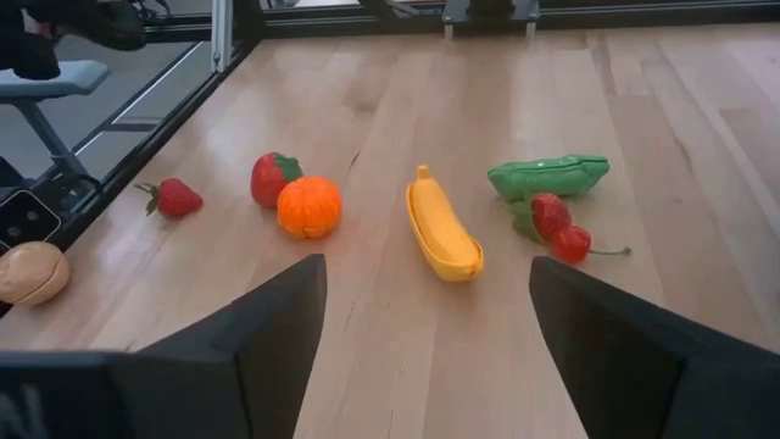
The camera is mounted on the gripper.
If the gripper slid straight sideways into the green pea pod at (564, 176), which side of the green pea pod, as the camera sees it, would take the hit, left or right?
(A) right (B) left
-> (B)
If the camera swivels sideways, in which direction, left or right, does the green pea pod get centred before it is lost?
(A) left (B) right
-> (B)
